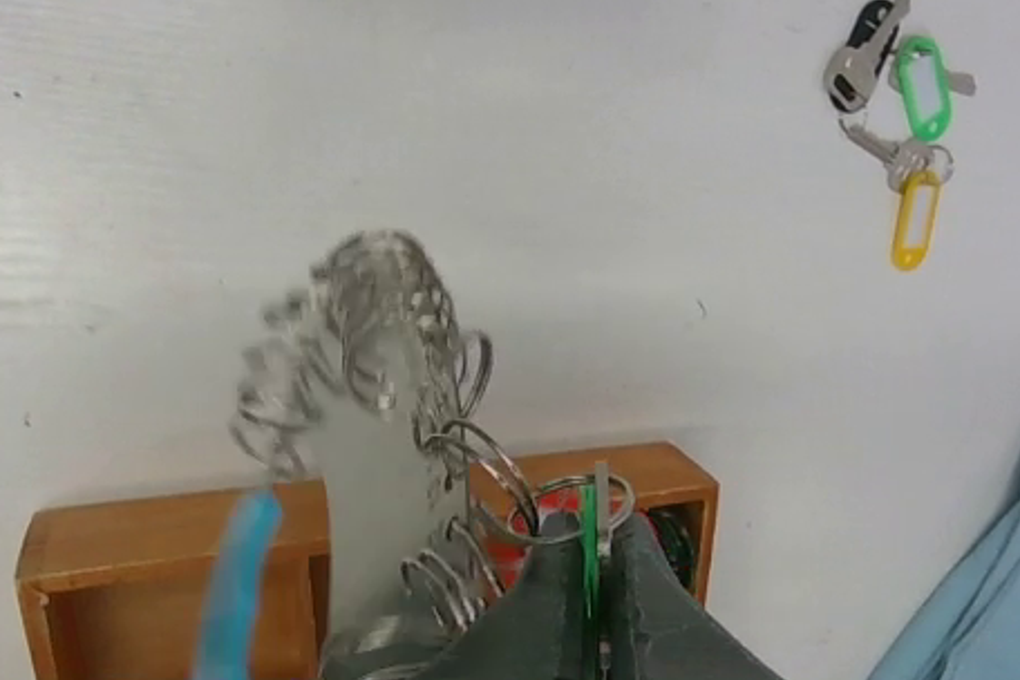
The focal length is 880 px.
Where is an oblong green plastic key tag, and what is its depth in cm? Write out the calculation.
Pixel: (922, 81)
Edge pixels: (913, 39), (937, 137)
Size in pixels = √((937 − 913)² + (137 − 39)²) = 101 px
Actual size ≈ 4.6 cm
Depth = focal length × actual size ÷ size in pixels = 880 × 4.6 ÷ 101 = 40.1 cm
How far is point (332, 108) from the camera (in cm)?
30.4
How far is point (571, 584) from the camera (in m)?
0.109
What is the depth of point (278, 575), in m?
0.355
